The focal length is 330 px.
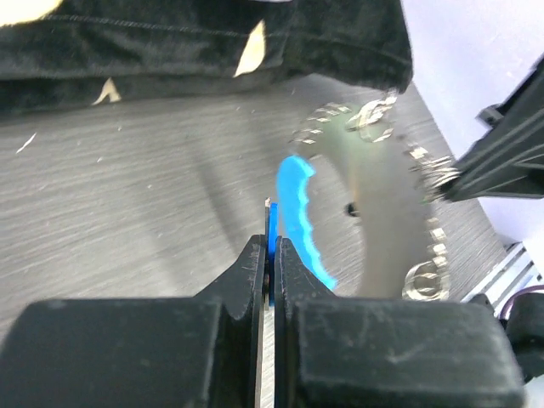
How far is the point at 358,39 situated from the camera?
1.219ft

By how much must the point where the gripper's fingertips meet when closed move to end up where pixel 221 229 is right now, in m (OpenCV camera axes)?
(-0.054, 0.010, 0.220)

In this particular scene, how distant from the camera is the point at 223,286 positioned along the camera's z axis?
8.9cm

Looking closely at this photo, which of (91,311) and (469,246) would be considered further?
(469,246)

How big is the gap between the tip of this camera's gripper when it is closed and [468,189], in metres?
0.114

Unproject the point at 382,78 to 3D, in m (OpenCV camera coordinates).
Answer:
(0.139, -0.160, 0.418)

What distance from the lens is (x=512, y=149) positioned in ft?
0.563

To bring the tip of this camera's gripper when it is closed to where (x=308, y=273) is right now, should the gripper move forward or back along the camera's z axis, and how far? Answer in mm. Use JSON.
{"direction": "back", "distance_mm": 50}

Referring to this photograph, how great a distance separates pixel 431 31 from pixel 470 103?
0.167 metres

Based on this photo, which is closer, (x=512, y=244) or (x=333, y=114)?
(x=333, y=114)

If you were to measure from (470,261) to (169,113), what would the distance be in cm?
53.6

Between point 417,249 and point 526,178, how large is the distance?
83 millimetres

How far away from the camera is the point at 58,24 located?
0.220 meters

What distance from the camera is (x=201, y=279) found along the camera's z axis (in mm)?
340

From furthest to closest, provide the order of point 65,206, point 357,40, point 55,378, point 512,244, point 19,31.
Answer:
point 512,244
point 357,40
point 65,206
point 19,31
point 55,378

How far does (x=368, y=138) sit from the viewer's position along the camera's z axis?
0.651ft

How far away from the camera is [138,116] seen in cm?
36.8

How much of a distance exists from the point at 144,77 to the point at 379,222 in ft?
0.845

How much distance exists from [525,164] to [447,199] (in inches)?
1.70

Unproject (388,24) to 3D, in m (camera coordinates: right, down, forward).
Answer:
(0.132, -0.205, 0.372)

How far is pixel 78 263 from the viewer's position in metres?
0.293

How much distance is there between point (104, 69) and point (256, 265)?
0.225 meters

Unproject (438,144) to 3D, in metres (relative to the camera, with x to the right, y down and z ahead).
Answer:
(0.326, -0.121, 0.650)

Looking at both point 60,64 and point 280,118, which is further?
point 280,118

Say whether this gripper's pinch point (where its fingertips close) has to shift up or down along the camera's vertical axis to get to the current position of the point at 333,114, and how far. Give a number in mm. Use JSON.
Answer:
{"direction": "up", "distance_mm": 75}

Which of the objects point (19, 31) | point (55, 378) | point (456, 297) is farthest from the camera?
point (456, 297)

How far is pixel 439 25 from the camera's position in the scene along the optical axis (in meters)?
0.656
